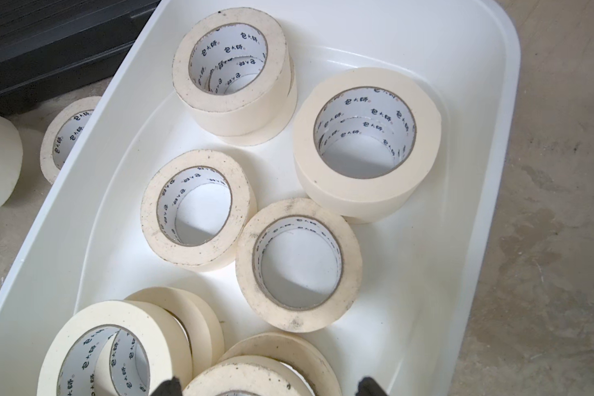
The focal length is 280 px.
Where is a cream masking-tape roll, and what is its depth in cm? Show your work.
Pixel: (66, 128)
Opposite edges: (42, 171), (81, 98)
Apparent span = √((81 - 42)² + (171 - 98)²) = 83 px
Actual span ≈ 9.6 cm
Distance from the camera = focal length · actual span / apparent span = 280 · 9.6 / 83 = 32.4 cm
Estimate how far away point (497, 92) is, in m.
0.203
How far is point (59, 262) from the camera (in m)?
0.259
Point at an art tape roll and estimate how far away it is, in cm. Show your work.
Pixel: (369, 102)
Opposite edges: (308, 96), (418, 184)
Apparent span = √((418 - 308)² + (184 - 96)²) = 141 px
Actual span ≈ 11.4 cm
Distance from the camera = focal length · actual span / apparent span = 280 · 11.4 / 141 = 22.6 cm
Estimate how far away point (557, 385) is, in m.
0.226
